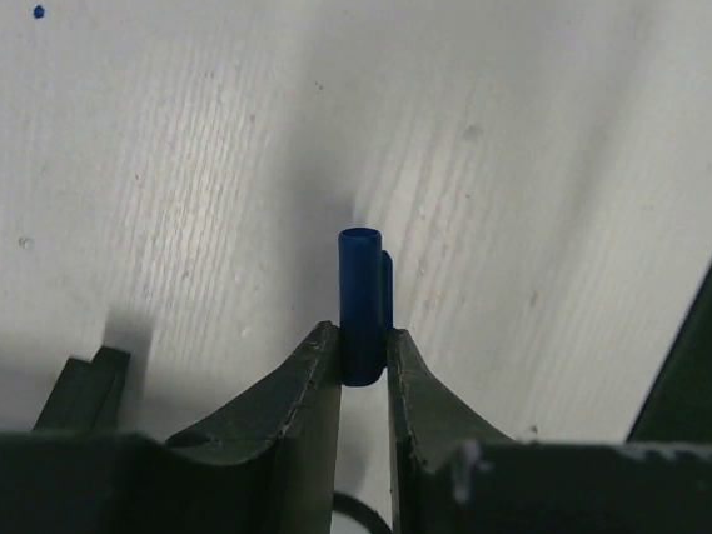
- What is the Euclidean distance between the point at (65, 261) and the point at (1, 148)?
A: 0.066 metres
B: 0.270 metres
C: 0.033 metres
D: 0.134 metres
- C
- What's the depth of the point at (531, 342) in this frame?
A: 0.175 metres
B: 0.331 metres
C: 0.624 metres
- A
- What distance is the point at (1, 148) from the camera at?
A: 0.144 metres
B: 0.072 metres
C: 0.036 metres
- A
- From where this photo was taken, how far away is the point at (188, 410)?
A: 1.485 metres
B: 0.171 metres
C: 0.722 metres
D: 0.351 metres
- B
